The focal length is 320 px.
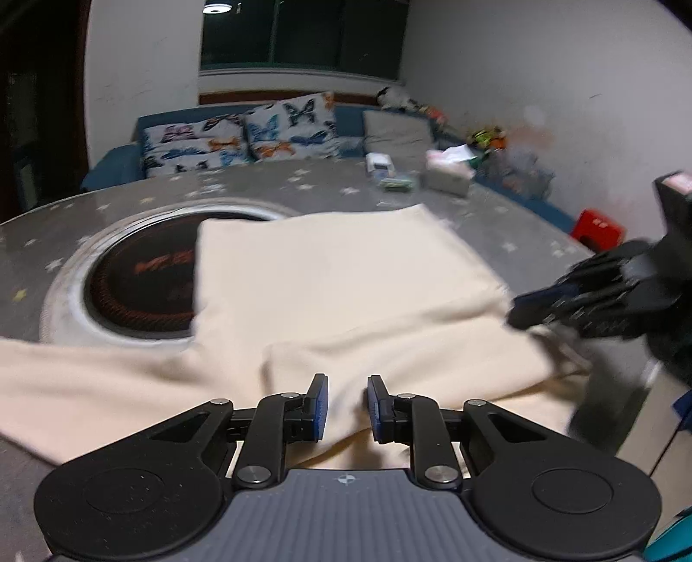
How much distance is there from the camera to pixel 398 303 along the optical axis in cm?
25.9

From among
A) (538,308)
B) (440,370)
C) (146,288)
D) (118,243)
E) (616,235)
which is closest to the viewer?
(440,370)

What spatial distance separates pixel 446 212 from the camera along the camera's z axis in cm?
45.8

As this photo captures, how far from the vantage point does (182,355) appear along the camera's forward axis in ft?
0.57

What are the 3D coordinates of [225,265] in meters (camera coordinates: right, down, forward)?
(-0.111, -0.034, 0.274)

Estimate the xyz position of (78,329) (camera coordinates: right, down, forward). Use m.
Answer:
(-0.224, 0.022, 0.196)

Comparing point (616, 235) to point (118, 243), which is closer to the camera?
point (118, 243)

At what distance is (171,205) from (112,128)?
73.30 inches

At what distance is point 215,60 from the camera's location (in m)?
1.94

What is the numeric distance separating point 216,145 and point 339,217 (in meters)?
1.65

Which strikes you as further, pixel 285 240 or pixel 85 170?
pixel 85 170

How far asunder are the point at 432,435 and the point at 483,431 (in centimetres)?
1.4

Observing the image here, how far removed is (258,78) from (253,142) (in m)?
0.87

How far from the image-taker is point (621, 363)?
9.03 inches

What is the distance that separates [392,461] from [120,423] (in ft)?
0.50

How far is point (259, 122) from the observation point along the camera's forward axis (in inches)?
67.35

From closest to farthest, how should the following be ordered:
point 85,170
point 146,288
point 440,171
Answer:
point 146,288 < point 440,171 < point 85,170

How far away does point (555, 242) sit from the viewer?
0.45 metres

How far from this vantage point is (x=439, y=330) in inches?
8.86

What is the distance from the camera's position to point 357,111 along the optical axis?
81.10 inches

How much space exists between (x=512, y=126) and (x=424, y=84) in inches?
44.41

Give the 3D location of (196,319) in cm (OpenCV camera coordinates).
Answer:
(-10.8, 1.2, 21.2)

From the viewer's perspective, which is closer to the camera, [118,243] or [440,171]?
[118,243]
